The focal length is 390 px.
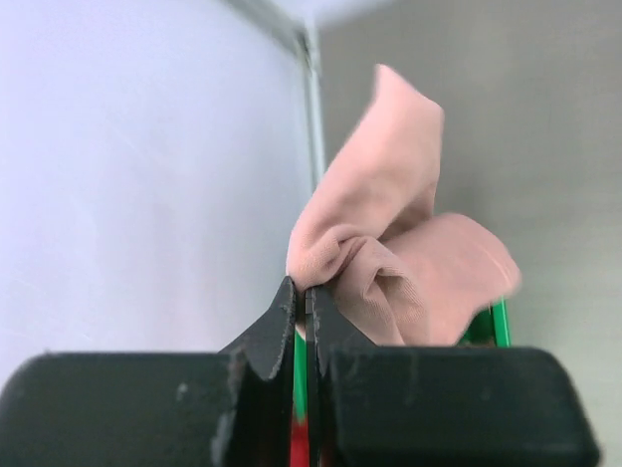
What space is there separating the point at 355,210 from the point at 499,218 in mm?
335

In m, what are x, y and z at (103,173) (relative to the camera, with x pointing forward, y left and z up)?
(0.326, 0.173, 0.050)

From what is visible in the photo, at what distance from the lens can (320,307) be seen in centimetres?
11.1

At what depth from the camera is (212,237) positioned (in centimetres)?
42.5

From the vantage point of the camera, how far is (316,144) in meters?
0.566

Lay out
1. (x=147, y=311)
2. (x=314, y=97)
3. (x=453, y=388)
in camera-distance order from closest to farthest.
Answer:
(x=453, y=388) < (x=147, y=311) < (x=314, y=97)

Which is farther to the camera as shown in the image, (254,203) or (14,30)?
(254,203)

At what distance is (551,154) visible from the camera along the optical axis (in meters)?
0.406

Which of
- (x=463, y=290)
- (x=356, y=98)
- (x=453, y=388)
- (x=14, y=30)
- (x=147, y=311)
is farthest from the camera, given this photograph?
(x=356, y=98)

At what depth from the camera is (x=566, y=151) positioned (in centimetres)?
39.9

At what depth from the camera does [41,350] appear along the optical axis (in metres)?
0.273

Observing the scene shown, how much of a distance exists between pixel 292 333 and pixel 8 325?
0.855 ft

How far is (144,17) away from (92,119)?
13.0 centimetres

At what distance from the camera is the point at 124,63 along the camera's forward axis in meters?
0.354

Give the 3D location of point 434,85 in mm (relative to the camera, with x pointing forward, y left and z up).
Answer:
(478, -151, 182)

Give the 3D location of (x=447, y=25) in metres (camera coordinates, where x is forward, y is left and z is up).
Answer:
(0.474, -0.166, 0.254)

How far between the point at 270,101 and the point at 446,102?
0.233 meters

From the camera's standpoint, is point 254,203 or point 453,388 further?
point 254,203

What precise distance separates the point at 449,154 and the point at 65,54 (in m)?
0.394

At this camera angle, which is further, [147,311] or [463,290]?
[147,311]

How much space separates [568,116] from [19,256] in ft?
1.657

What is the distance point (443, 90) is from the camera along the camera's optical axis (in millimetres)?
471

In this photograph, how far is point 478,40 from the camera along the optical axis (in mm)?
453
